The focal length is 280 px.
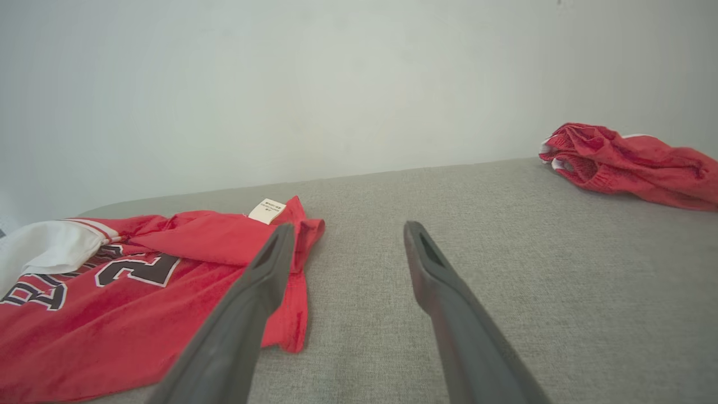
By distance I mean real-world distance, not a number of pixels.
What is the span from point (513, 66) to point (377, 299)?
1.625 feet

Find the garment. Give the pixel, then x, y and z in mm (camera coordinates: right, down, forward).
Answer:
(168,280), at (-178, 54, 250)

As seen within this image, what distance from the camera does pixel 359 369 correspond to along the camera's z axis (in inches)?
6.82

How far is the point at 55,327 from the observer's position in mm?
207

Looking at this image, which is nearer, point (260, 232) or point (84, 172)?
point (260, 232)

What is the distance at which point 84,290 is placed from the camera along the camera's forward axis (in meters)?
0.237

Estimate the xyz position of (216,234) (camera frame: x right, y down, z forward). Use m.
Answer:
(-0.134, 0.011, 0.256)

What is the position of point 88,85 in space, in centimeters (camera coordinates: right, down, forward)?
(-61.6, -31.1, 59.2)

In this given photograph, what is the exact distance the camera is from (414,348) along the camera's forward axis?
178mm

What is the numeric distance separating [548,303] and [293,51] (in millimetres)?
555

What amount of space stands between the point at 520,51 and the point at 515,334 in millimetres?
497

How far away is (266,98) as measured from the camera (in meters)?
0.557

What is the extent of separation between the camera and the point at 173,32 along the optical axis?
1.696ft

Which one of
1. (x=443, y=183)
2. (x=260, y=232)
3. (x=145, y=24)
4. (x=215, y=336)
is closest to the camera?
(x=215, y=336)

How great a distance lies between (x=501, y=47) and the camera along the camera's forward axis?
0.464 meters

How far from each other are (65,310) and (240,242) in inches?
6.04

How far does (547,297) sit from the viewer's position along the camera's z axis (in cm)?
19.3

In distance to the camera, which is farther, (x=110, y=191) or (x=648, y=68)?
(x=110, y=191)
